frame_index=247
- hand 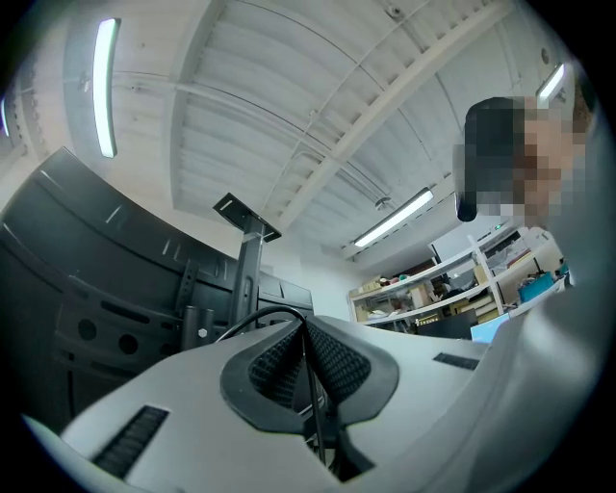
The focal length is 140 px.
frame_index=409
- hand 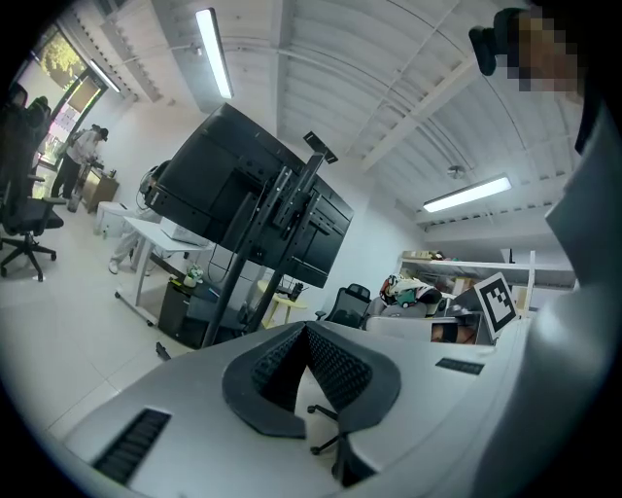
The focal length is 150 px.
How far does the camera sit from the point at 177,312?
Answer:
0.90 metres
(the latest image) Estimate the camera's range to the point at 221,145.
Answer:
0.60 metres
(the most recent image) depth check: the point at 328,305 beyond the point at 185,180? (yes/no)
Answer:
Yes
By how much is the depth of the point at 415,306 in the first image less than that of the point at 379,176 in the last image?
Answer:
0.53 metres
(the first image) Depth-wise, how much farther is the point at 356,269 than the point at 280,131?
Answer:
2.28 metres
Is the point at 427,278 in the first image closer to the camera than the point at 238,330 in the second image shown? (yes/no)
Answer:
No
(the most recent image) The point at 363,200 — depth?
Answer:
2.31 metres
